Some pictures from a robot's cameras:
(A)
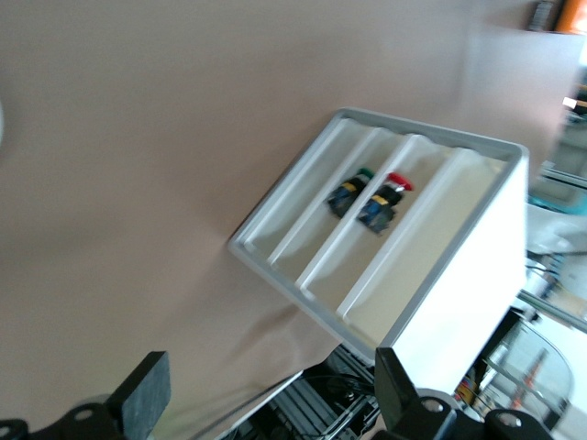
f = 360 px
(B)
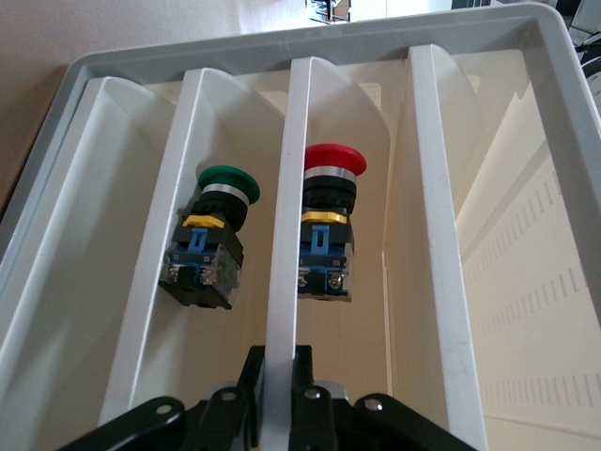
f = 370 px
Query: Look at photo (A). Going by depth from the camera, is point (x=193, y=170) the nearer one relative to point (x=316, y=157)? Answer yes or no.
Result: yes
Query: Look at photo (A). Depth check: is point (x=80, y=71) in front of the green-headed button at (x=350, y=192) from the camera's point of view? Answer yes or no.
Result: yes
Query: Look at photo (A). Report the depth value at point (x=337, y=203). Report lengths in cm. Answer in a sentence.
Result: Along the camera's viewing axis, point (x=337, y=203) is 49.2 cm out.
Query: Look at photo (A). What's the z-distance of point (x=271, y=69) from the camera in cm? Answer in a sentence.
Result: The camera is separated from point (x=271, y=69) by 46.6 cm.
